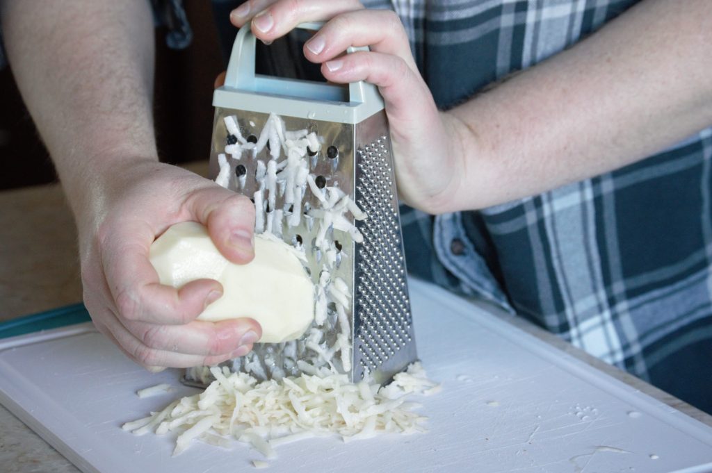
Calculate the distance from the shredded potato pile at pixel (289, 410) to the box grater at pixel (327, 171). In m, please.

0.140

I'd like the distance from the camera to the shredded potato pile at pixel (289, 410). In m, please.

0.760

From this vantage point, how far off is the box grater at pixel (327, 171)? In m, please.

0.765

The point at (468, 219) or the point at (331, 376), farther from camera?

point at (468, 219)

If I'm looking through this camera, how far away is the gray plastic grater handle at pixel (291, 90)? In m, please.

0.793

